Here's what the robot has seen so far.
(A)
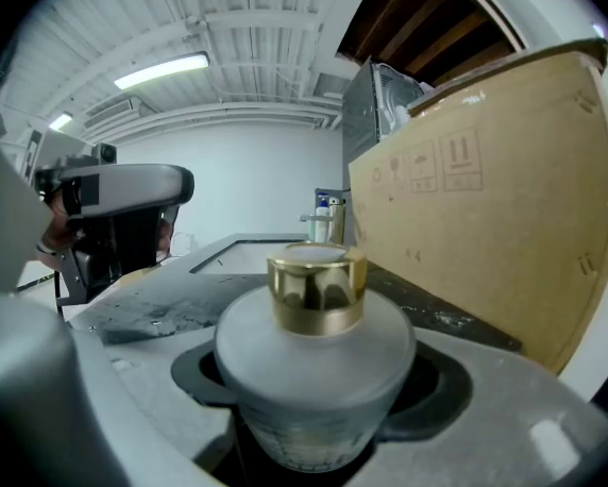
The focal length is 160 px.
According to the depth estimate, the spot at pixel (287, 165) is 2.5 meters from the camera.
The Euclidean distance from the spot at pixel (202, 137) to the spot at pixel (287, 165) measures 1.5 meters.
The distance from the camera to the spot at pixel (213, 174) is 2.3 meters.
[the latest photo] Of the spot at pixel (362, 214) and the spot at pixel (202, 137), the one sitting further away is the spot at pixel (202, 137).
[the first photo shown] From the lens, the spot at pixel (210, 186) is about 2.3 meters away.
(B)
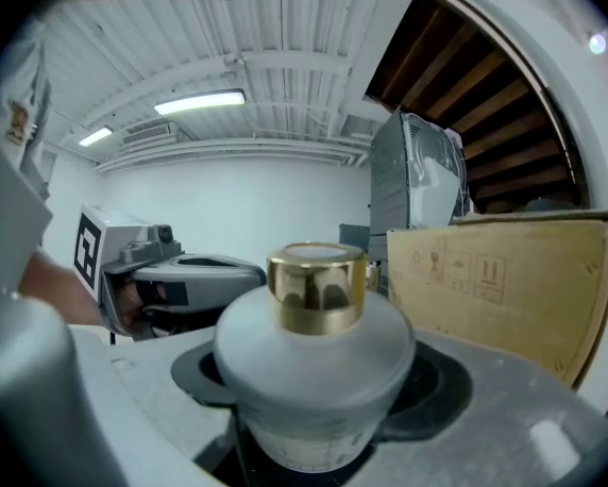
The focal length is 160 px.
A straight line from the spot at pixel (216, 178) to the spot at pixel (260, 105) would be 1.5 meters long.
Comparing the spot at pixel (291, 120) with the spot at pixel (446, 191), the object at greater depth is the spot at pixel (291, 120).
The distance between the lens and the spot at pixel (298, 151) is 2.6 meters.
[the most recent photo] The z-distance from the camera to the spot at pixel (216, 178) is 2.6 meters.
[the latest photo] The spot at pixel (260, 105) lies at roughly 1.8 meters from the camera.
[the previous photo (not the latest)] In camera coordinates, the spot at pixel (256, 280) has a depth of 0.3 meters.
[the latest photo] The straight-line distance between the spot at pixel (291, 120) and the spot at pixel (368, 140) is 1.2 meters.
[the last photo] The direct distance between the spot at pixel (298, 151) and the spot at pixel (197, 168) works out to 1.9 meters.
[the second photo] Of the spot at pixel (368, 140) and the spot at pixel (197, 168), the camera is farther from the spot at pixel (197, 168).
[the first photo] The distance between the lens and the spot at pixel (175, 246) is 2.3 meters.
